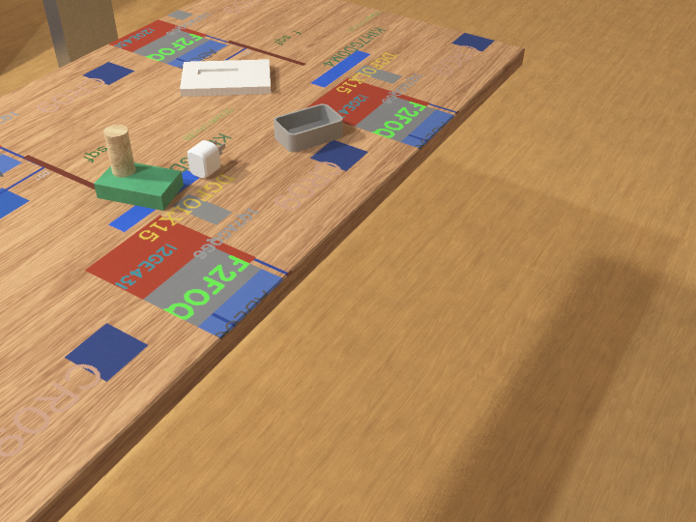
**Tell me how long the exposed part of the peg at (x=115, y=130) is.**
53 millimetres

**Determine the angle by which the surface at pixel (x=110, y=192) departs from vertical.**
0 deg

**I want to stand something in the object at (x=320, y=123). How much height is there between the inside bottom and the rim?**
22 millimetres

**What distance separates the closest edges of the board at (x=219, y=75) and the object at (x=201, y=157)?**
159 millimetres

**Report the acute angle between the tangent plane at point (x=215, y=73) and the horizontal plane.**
4 deg

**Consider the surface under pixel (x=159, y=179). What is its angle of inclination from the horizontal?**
0 deg

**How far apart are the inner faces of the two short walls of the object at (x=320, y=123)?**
73 millimetres

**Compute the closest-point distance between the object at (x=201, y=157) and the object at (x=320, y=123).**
75 millimetres

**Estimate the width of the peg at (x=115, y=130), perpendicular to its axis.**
26 millimetres

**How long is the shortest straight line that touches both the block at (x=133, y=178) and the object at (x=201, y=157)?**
21 millimetres

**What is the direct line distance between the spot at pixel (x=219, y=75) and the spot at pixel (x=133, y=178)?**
275 millimetres

